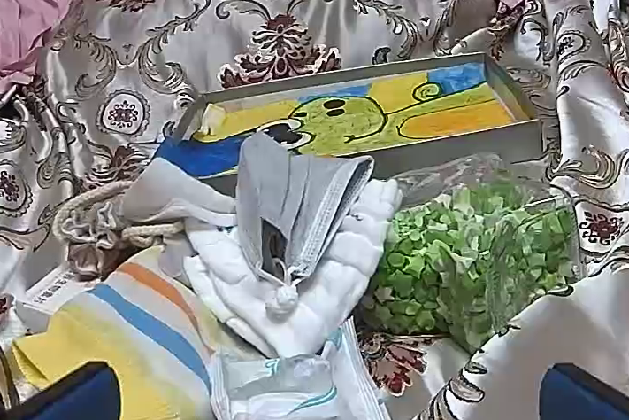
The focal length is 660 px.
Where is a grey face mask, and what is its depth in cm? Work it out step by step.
Pixel: (296, 189)
Edges: (273, 282), (308, 155)
Size in the image = √((308 − 273)² + (282 − 155)²) = 132 px
True size ≈ 7.9 cm
Depth = focal length × true size / size in the image = 660 × 7.9 / 132 = 39.5 cm
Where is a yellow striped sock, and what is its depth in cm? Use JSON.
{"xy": [137, 348], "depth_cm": 31.8}
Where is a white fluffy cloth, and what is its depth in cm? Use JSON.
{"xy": [314, 268], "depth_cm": 36.2}
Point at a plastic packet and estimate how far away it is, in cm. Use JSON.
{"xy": [287, 401], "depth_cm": 28.8}
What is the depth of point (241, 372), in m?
0.298
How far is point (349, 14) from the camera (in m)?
0.820
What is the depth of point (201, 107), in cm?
77.2
